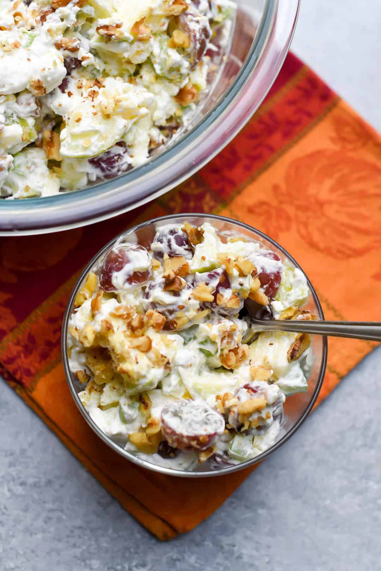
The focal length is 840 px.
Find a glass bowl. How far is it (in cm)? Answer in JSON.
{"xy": [290, 405], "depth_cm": 33.8}
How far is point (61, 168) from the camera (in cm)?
32.7
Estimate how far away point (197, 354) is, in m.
0.31
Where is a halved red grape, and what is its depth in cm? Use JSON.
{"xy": [191, 425], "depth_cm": 29.8}
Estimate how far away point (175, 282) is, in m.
0.30
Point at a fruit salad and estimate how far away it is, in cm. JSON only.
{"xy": [189, 345], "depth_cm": 31.3}
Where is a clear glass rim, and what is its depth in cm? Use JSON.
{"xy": [129, 454], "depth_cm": 31.7}
